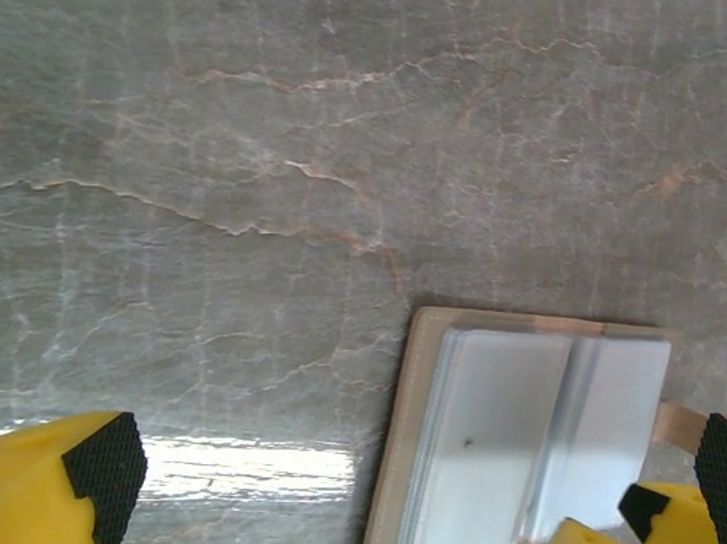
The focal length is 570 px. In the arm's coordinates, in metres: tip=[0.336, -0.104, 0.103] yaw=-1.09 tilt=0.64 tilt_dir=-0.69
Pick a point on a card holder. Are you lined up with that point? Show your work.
Card holder: at (492, 447)
Spot straight below the gripper: (246, 294)
Gap right in the picture ≈ 0.085 m
Gap up in the picture ≈ -0.076 m
Picture right, in the arm's axes = (cos(yaw), sin(yaw)) = (cos(-1.09), sin(-1.09)) = (0.462, -0.887)
Picture up, in the arm's axes = (-sin(yaw), cos(yaw)) = (0.887, 0.462)
Move = gap right · picture right + gap up · picture up = 0.085 · (0.462, -0.887) + (-0.076) · (0.887, 0.462) = (-0.028, -0.111) m
New position = tip + move = (0.336, -0.104) + (-0.028, -0.111) = (0.308, -0.215) m
Length of the move = √((-0.028)² + (-0.111)²) = 0.114 m
Lined up (within 0.02 m)? 0.114 ≥ 0.02, so no
